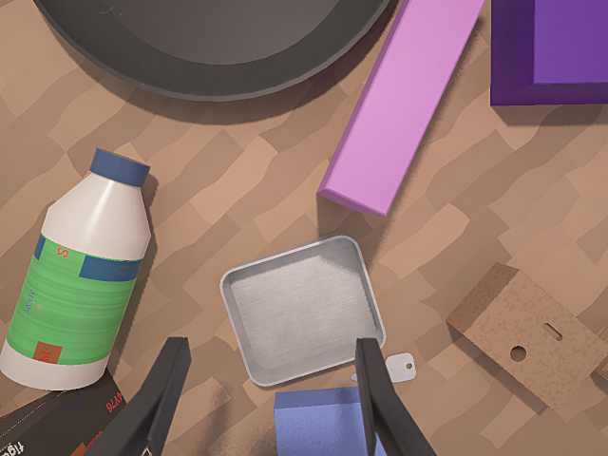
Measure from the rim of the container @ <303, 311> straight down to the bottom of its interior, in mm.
23 mm
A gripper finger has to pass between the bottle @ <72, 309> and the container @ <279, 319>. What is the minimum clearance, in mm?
48 mm
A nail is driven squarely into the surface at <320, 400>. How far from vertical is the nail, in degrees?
90°
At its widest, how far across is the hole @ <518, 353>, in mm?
10 mm
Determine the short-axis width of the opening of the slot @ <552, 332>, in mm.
4 mm
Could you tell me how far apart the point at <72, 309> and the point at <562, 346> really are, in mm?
277 mm
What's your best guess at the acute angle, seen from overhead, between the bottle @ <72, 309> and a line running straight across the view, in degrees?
70°
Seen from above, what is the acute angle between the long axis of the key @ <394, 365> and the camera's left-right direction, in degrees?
12°
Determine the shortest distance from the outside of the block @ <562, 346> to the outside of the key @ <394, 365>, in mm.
32 mm
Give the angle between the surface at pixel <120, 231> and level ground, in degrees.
52°
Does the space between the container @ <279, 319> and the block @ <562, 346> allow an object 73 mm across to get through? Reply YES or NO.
NO
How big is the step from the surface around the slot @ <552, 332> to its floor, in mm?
4 mm
